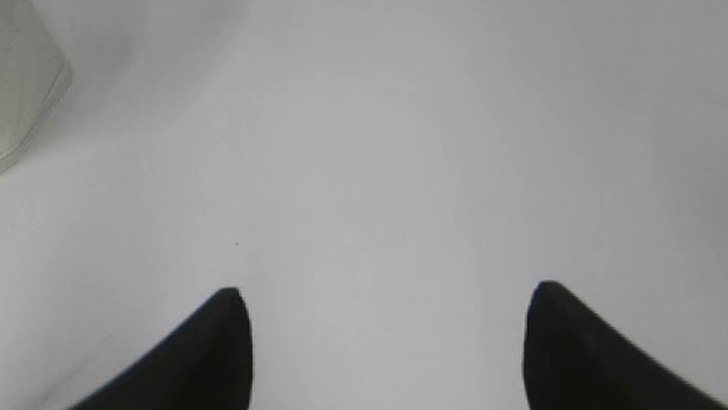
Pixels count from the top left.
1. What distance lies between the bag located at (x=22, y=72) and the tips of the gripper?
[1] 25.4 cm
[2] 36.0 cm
[2] 36.0 cm
